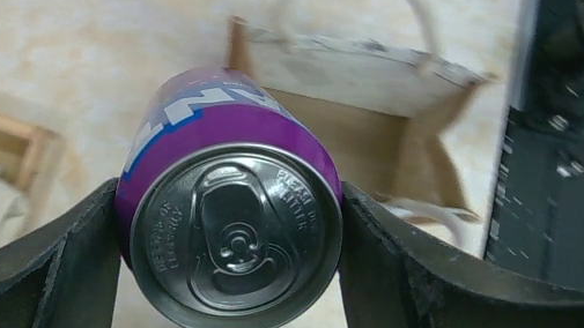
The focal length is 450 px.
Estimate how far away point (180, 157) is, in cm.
10.7
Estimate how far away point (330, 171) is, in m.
0.119
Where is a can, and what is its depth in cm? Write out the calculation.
Pixel: (229, 192)
Endpoints: (145, 295), (301, 124)
Apparent size = sqrt((301 - 145)**2 + (295 - 124)**2) = 231 px
Actual size ~ 6.0 cm
Depth = focal length * actual size / apparent size = 450 * 6.0 / 231 = 11.7 cm
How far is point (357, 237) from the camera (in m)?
0.113
